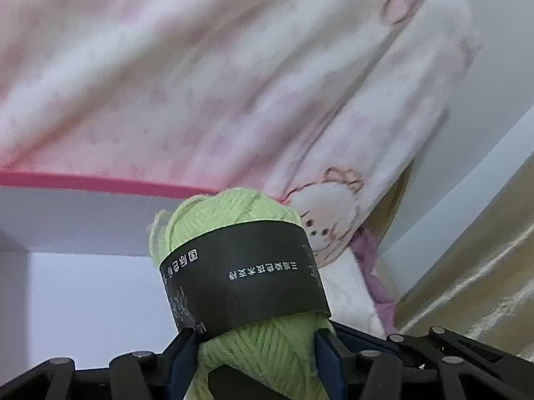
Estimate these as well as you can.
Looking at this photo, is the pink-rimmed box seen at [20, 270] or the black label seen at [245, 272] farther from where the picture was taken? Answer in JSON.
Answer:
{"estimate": "pink-rimmed box"}
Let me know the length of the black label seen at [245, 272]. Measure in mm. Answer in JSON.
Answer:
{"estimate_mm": 63}
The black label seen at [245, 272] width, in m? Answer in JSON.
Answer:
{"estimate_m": 0.039}
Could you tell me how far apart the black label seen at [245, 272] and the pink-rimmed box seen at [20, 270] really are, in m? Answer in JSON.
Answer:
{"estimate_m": 0.231}
